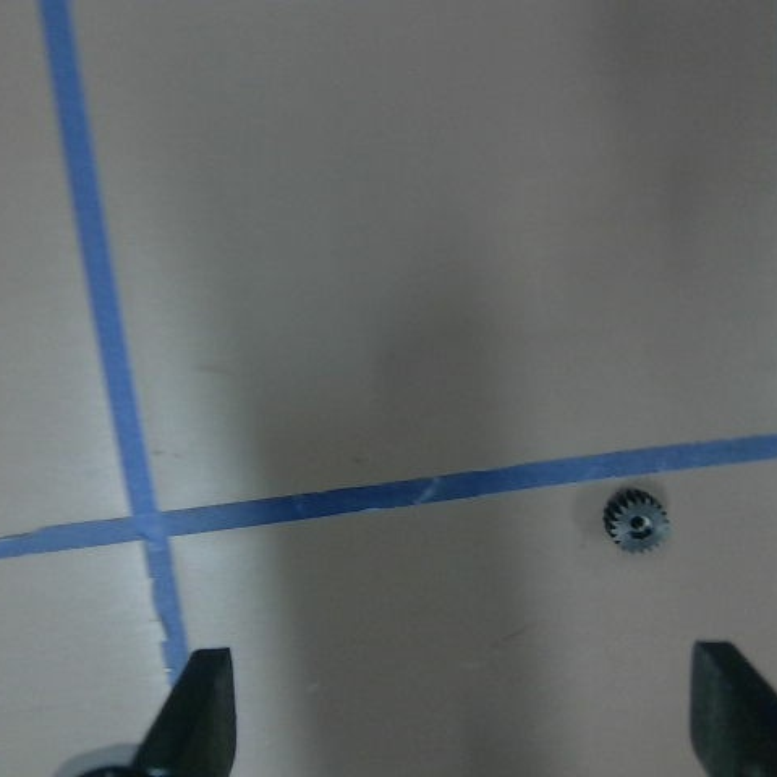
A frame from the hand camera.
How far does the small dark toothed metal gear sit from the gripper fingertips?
Approximately 14.1 centimetres.

